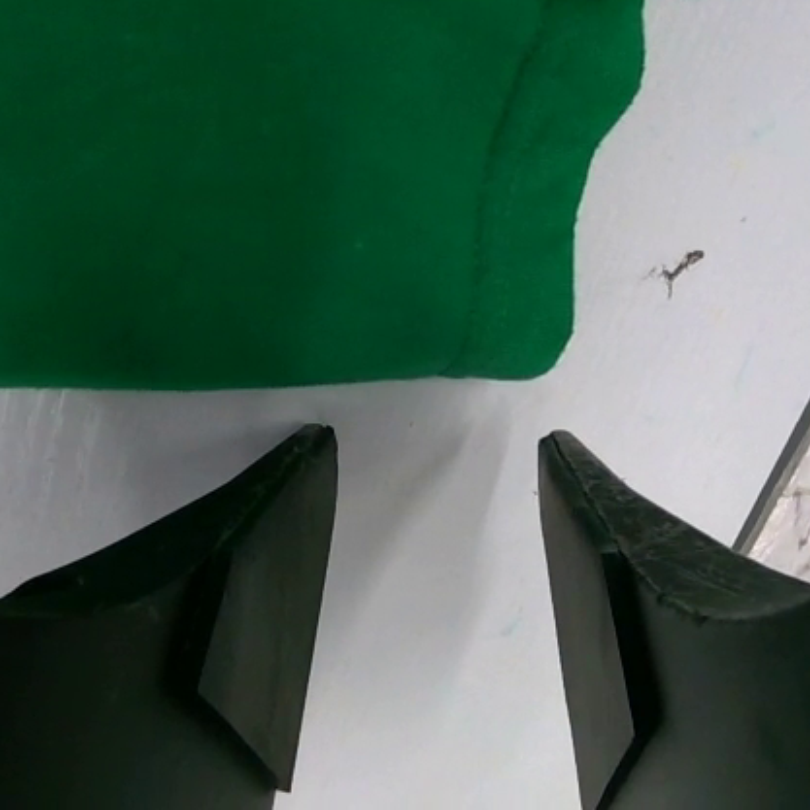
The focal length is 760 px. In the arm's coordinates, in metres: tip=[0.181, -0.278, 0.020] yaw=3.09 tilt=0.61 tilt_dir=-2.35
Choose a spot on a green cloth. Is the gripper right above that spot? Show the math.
Green cloth: pixel (204, 131)
Where the gripper would land: (416, 411)
Offset right in the picture ~ -0.035 m
Offset up in the picture ~ 0.060 m
Picture right, in the arm's axes = (cos(yaw), sin(yaw)) = (cos(3.09), sin(3.09)) = (-0.999, 0.052)
Picture up, in the arm's axes = (-sin(yaw), cos(yaw)) = (-0.052, -0.999)
Move = offset right * picture right + offset up * picture up = -0.035 * (-0.999, 0.052) + 0.060 * (-0.052, -0.999) = (0.032, -0.062) m
Target = tip + move = (0.181, -0.278) + (0.032, -0.062) = (0.213, -0.340) m
Distance to move = sqrt(0.032**2 + (-0.062)**2) = 0.070 m
Lined up (within 0.02 m)? 0.070 >= 0.02, so no
